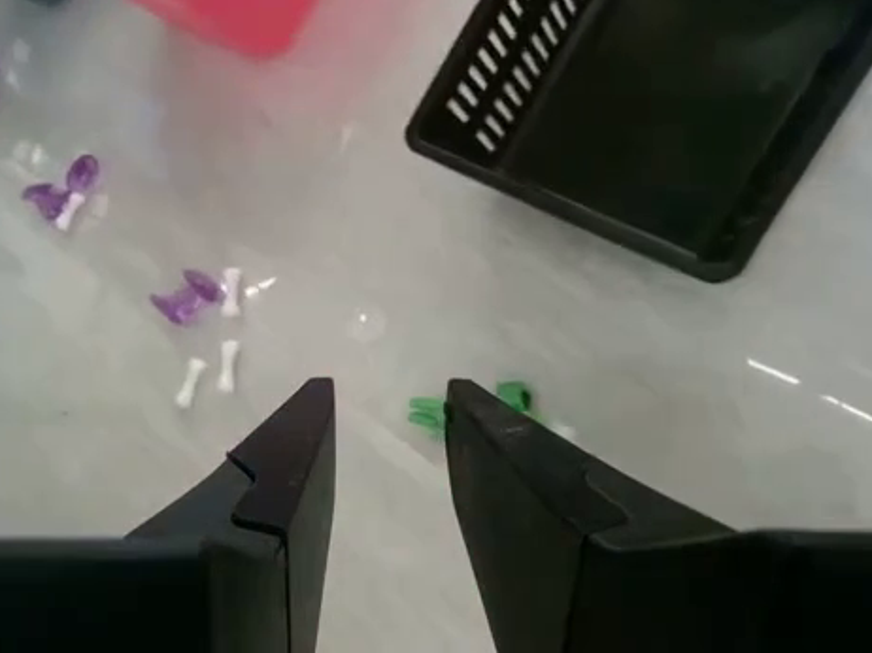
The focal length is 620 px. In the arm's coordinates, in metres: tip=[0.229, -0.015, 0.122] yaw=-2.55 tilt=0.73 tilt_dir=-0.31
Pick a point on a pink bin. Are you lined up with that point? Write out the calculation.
Pink bin: at (246, 10)
Spot straight below the gripper: (553, 422)
Error right in the image ≈ -0.116 m
Error up in the image ≈ 0.185 m
Image right, in the arm's axes = (cos(yaw), sin(yaw)) = (cos(-2.55), sin(-2.55)) = (-0.830, -0.558)
Image up, in the arm's axes = (-sin(yaw), cos(yaw)) = (0.558, -0.830)
Move = error right × image right + error up × image up = -0.116 × (-0.830, -0.558) + 0.185 × (0.558, -0.830) = (0.200, -0.089) m
New position = tip + move = (0.229, -0.015) + (0.200, -0.089) = (0.429, -0.104) m
Length of the move = √(0.200² + (-0.089)²) = 0.219 m
Lined up (within 0.02 m)? 0.219 ≥ 0.02, so no
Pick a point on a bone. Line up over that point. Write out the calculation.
Bone: at (195, 370)
Spot straight below the gripper: (553, 422)
Error right in the image ≈ -0.168 m
Error up in the image ≈ 0.026 m
Image right, in the arm's axes = (cos(yaw), sin(yaw)) = (cos(-2.55), sin(-2.55)) = (-0.830, -0.558)
Image up, in the arm's axes = (-sin(yaw), cos(yaw)) = (0.558, -0.830)
Move = error right × image right + error up × image up = -0.168 × (-0.830, -0.558) + 0.026 × (0.558, -0.830) = (0.154, 0.072) m
New position = tip + move = (0.229, -0.015) + (0.154, 0.072) = (0.383, 0.057) m
Length of the move = √(0.154² + 0.072²) = 0.170 m
Lined up already (within 0.02 m)? 0.170 ≥ 0.02, so no
